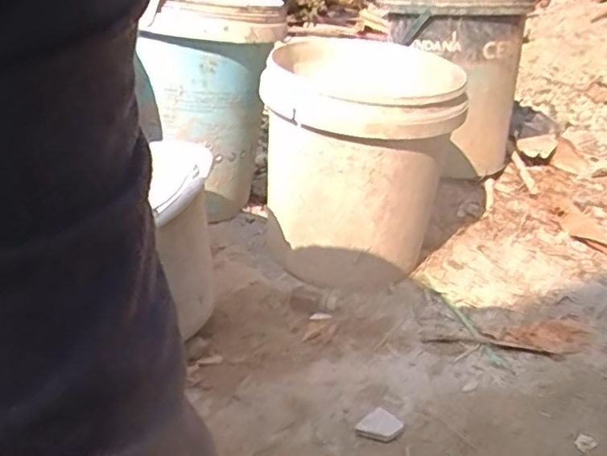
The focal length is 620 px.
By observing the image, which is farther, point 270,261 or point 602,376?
point 270,261

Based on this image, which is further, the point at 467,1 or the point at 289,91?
the point at 467,1

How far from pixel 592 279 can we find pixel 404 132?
20.12 inches

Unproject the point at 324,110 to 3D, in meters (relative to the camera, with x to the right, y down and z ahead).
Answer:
(0.029, -0.158, 0.838)

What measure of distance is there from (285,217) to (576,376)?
0.464 m

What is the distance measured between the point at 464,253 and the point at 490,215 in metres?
0.160

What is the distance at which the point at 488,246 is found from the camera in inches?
44.86

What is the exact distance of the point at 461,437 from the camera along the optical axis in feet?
2.309

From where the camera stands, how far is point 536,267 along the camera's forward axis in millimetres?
1091

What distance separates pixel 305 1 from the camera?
1904mm

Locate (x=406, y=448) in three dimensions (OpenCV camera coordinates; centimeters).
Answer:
(11.3, 24.1, 67.9)

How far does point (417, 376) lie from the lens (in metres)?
0.793

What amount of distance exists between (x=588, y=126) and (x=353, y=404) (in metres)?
1.515

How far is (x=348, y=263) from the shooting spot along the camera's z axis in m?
0.955

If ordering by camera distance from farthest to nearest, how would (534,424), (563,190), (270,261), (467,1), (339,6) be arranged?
1. (339,6)
2. (563,190)
3. (467,1)
4. (270,261)
5. (534,424)

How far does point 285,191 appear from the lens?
94.0cm

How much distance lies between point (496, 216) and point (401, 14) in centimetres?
45.1

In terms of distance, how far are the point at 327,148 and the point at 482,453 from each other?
422 millimetres

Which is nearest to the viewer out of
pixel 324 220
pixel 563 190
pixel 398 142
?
pixel 398 142

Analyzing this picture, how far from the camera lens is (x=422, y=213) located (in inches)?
38.86

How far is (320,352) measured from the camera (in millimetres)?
841

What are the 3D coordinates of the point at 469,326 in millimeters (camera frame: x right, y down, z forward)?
(244, 145, 909)
